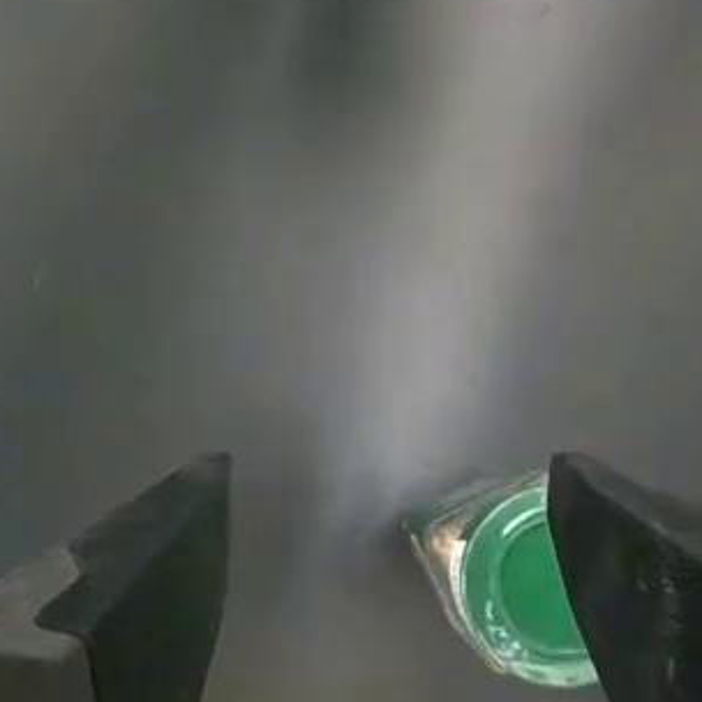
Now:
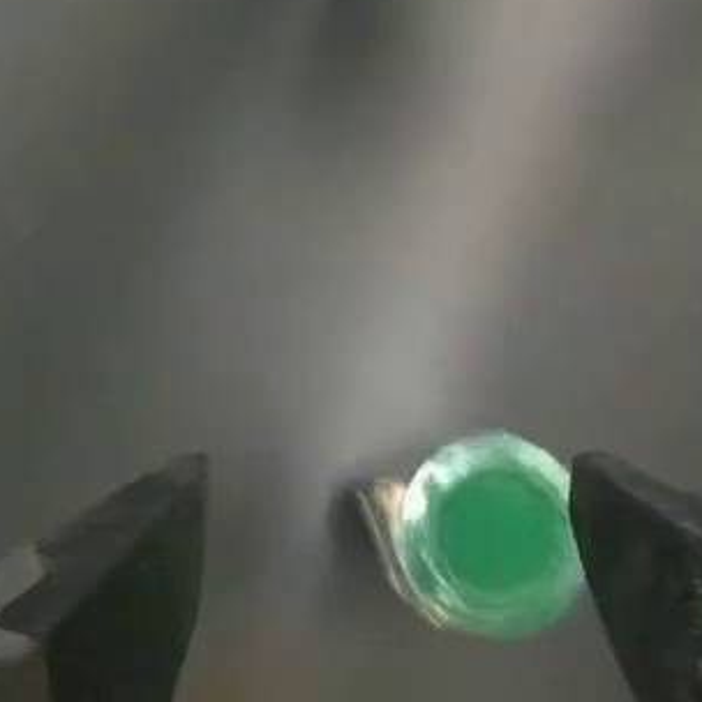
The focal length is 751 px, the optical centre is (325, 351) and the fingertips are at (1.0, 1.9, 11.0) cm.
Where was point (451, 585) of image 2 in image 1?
[513, 636]
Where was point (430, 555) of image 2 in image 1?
[492, 607]
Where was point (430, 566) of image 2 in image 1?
[490, 617]
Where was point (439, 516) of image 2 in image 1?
[496, 569]
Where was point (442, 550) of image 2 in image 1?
[503, 603]
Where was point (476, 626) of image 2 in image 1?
[540, 677]
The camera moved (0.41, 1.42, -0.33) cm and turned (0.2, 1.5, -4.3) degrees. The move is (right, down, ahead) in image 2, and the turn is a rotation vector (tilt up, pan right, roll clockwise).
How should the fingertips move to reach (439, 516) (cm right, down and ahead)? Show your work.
In image 1: (496, 569)
Lens distortion: small
With the camera's turn undone = (496, 569) rotated by (-0.2, -1.5, 4.3) degrees = (459, 582)
Shift in y = 582 − 516 = 66 px
Pixels from centre = 582 − 351 = 231 px
Depth = (focal length × move down − pixels from centre × move ahead) ÷ shift = (751 × 1.42 − 231 × (-0.33)) ÷ 66 = (1066.42 − (-76.23)) ÷ 66 = 1142.65 ÷ 66 = 17.3 cm
Right of the camera = (x − centre x) × depth ÷ focal length = (439 − 325) × 17.3 ÷ 751 = 2.6 cm
Down from the camera = (y − centre y) × depth ÷ focal length = (516 − 351) × 17.3 ÷ 751 = 3.8 cm
From the fingertips = (right, down, depth) − fingertips = (2.6, 3.8, 17.3) − (1.0, 1.9, 11.0) = (1.6, 1.9, 6.3) cm
Between the fingers? no
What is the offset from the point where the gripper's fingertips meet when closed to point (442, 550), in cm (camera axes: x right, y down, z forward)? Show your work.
In image 1: (503, 603)
Lens distortion: small
With the camera's turn undone = (503, 603) rotated by (-0.2, -1.5, 4.3) degrees = (463, 616)
Shift in y = 616 − 550 = 66 px
Pixels from centre = 616 − 351 = 265 px
Depth = (focal length × move down − pixels from centre × move ahead) ÷ shift = (751 × 1.42 − 265 × (-0.33)) ÷ 66 = (1066.42 − (-87.45)) ÷ 66 = 1153.87 ÷ 66 = 17.5 cm
Right of the camera = (x − centre x) × depth ÷ focal length = (442 − 325) × 17.5 ÷ 751 = 2.7 cm
Down from the camera = (y − centre y) × depth ÷ focal length = (550 − 351) × 17.5 ÷ 751 = 4.6 cm
From the fingertips = (right, down, depth) − fingertips = (2.7, 4.6, 17.5) − (1.0, 1.9, 11.0) = (1.7, 2.7, 6.5) cm
Between the fingers? no
